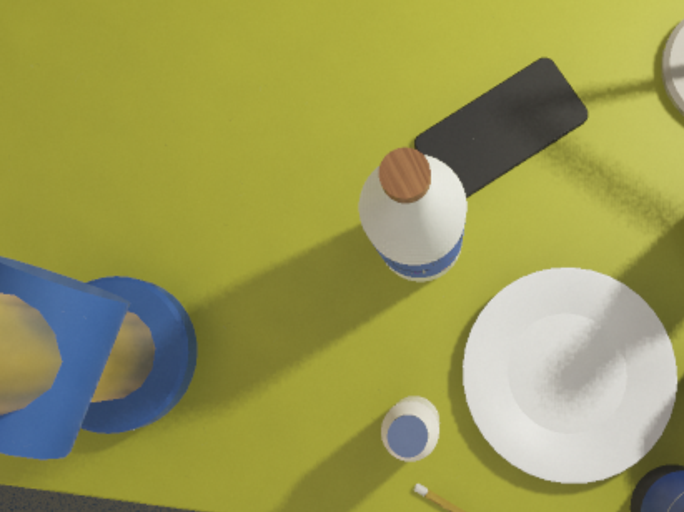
- the spot at [120, 226] depth: 82.1 cm
- the spot at [398, 423] depth: 63.8 cm
- the spot at [277, 59] depth: 82.2 cm
- the spot at [583, 87] depth: 78.3 cm
- the spot at [553, 338] depth: 75.8 cm
- the spot at [638, 315] depth: 74.1 cm
- the spot at [561, 361] range from camera: 75.5 cm
